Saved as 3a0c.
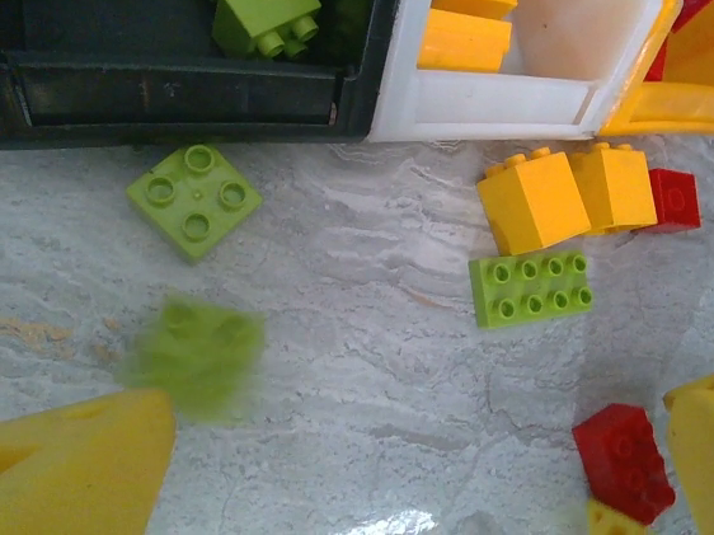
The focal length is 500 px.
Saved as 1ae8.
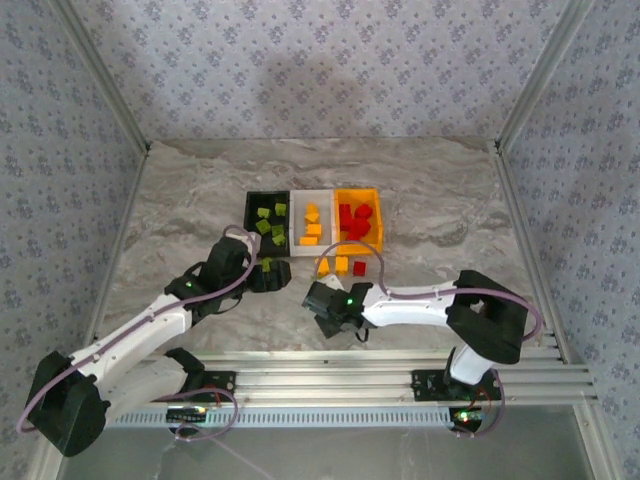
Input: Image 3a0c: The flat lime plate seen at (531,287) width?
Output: around 3.0 cm
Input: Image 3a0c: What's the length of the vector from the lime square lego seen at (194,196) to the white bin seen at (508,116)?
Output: around 13.0 cm
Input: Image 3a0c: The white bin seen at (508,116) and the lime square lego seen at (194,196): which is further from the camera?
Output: the white bin
